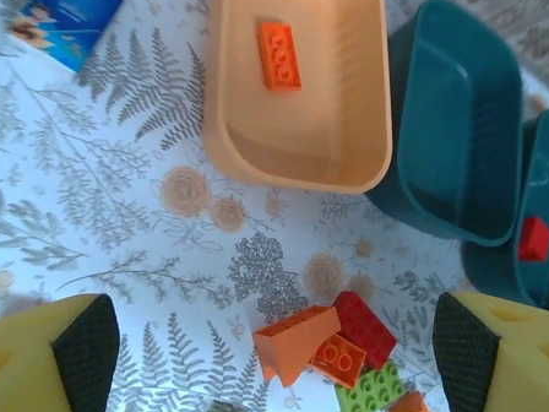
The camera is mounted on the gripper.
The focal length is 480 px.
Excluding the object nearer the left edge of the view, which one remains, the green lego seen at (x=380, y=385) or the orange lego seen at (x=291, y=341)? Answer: the green lego
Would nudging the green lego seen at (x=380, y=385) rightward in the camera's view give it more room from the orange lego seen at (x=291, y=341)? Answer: yes
